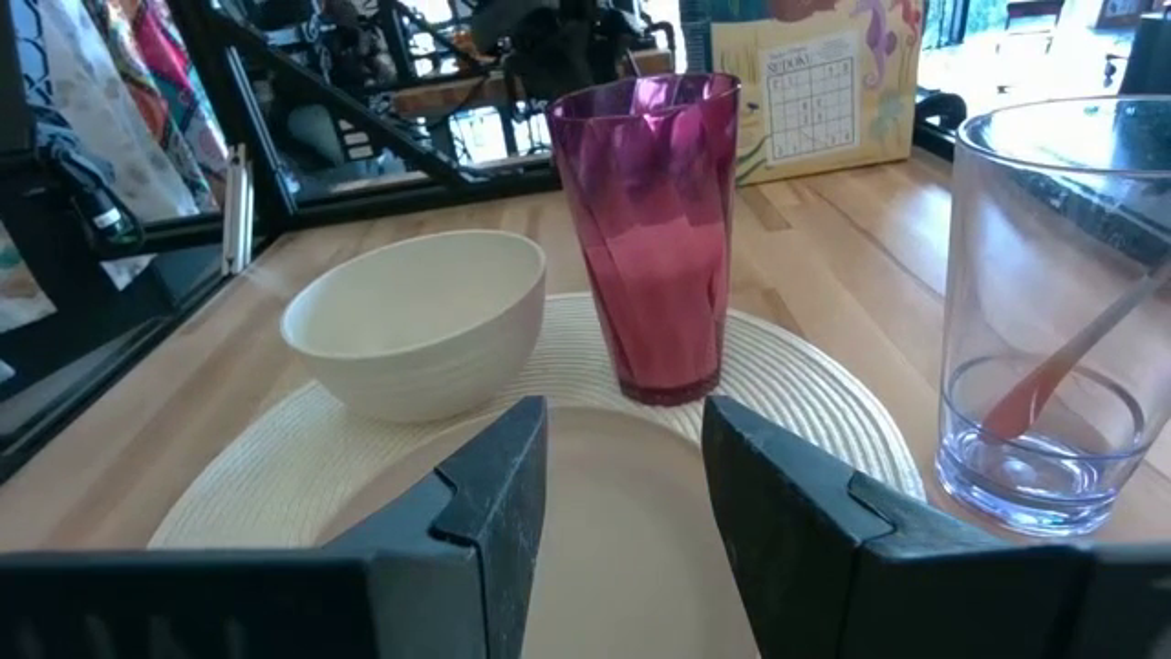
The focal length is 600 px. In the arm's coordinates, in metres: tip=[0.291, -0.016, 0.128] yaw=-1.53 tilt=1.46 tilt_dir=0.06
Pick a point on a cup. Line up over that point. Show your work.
Cup: at (654, 238)
Where the gripper would land: below the picture
Offset right in the picture ≈ 0.018 m
Offset up in the picture ≈ 0.169 m
Picture right, in the arm's axes = (cos(yaw), sin(yaw)) = (cos(-1.53), sin(-1.53)) = (0.041, -0.999)
Picture up, in the arm's axes = (-sin(yaw), cos(yaw)) = (0.999, 0.041)
Move = offset right × picture right + offset up × picture up = 0.018 × (0.041, -0.999) + 0.169 × (0.999, 0.041) = (0.170, -0.011) m
Target = tip + move = (0.291, -0.016) + (0.170, -0.011) = (0.461, -0.027) m
Length of the move = √(0.170² + (-0.011)²) = 0.170 m
Already lined up (within 0.02 m)? 0.170 ≥ 0.02, so no
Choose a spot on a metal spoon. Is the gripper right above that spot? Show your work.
Metal spoon: at (1080, 348)
Where the gripper would land: below the picture
Offset right in the picture ≈ 0.137 m
Offset up in the picture ≈ 0.069 m
Picture right, in the arm's axes = (cos(yaw), sin(yaw)) = (cos(-1.53), sin(-1.53)) = (0.041, -0.999)
Picture up, in the arm's axes = (-sin(yaw), cos(yaw)) = (0.999, 0.041)
Move = offset right × picture right + offset up × picture up = 0.137 × (0.041, -0.999) + 0.069 × (0.999, 0.041) = (0.075, -0.134) m
Target = tip + move = (0.291, -0.016) + (0.075, -0.134) = (0.366, -0.150) m
Length of the move = √(0.075² + (-0.134)²) = 0.154 m
Lined up (within 0.02 m)? 0.154 ≥ 0.02, so no
